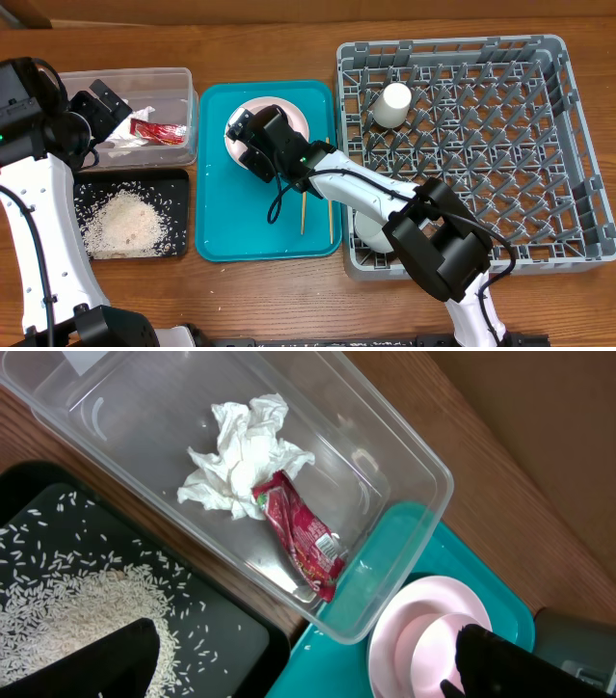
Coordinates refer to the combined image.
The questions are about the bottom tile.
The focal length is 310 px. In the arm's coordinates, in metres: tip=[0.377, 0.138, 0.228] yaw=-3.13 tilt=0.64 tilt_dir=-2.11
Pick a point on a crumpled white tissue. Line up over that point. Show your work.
Crumpled white tissue: at (236, 457)
Going straight down, the gripper lands at: (222, 576)
Offset right in the picture ≈ 0.002 m
Offset up in the picture ≈ 0.107 m
Picture right, in the arm's axes = (cos(yaw), sin(yaw)) = (cos(-3.13), sin(-3.13)) = (-1.000, -0.012)
Picture up, in the arm's axes = (-sin(yaw), cos(yaw)) = (0.012, -1.000)
Move = offset right × picture right + offset up × picture up = 0.002 × (-1.000, -0.012) + 0.107 × (0.012, -1.000) = (-0.001, -0.107) m
Target = tip + move = (0.377, 0.138) + (-0.001, -0.107) = (0.376, 0.031) m
Length of the move = √((-0.001)² + (-0.107)²) = 0.107 m
Lined up before the move (within 0.02 m)? 0.107 ≥ 0.02, so no
